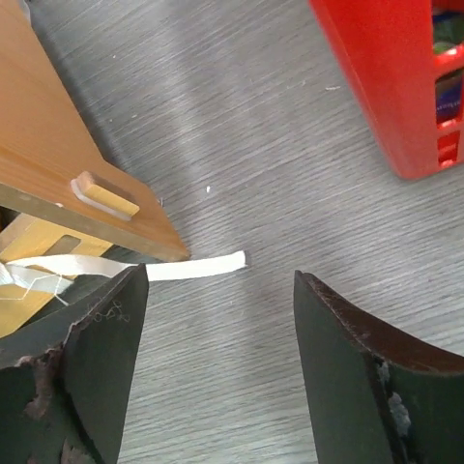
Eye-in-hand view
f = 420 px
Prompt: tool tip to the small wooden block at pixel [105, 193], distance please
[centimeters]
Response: ~7.4 centimeters.

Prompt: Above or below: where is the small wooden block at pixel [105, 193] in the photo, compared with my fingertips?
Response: Above.

